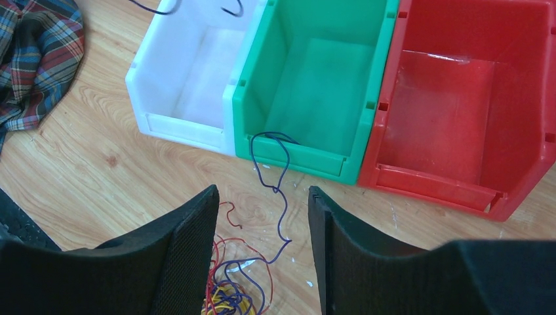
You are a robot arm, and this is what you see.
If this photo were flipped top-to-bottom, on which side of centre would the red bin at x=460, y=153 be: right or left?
Right
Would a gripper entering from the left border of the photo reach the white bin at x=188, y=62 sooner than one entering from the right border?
Yes
